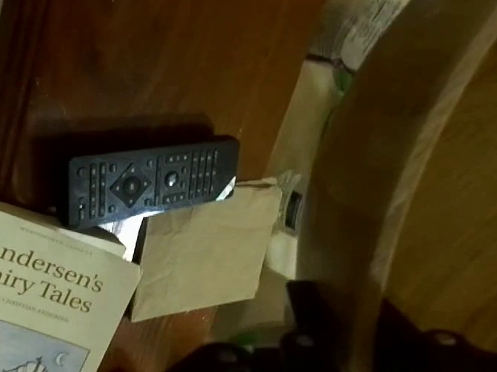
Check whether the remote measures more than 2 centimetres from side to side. yes
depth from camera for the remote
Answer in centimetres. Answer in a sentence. I'd estimate 40.2 centimetres.
